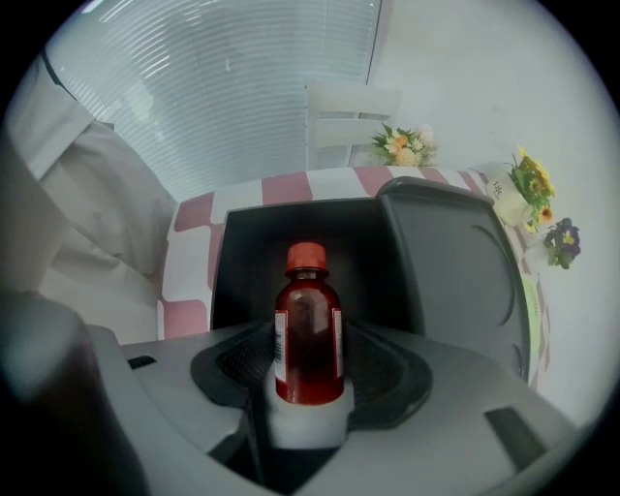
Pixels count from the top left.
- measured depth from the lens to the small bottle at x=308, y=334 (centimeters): 7.7
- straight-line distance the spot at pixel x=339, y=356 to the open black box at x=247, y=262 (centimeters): 10.6
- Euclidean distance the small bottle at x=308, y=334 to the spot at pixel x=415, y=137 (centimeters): 54.6
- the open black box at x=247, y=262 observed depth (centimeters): 12.7
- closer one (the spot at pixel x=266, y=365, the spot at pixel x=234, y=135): spot at pixel x=266, y=365
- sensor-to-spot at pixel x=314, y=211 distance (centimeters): 11.1
